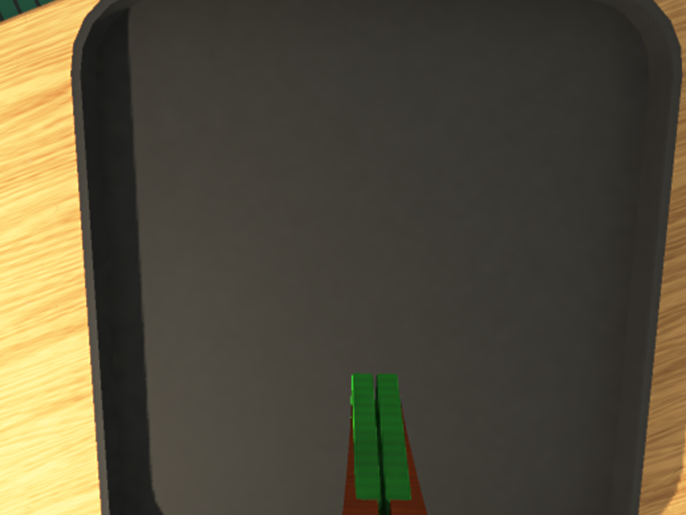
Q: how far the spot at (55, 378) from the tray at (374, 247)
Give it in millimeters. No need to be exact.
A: 177 millimetres
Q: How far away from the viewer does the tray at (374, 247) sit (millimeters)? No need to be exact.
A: 357 millimetres
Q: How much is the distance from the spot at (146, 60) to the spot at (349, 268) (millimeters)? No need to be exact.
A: 139 millimetres
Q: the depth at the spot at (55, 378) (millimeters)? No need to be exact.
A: 367 millimetres
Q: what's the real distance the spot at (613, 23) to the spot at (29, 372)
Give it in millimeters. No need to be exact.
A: 335 millimetres
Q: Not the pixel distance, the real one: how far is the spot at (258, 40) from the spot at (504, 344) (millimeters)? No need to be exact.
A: 194 millimetres
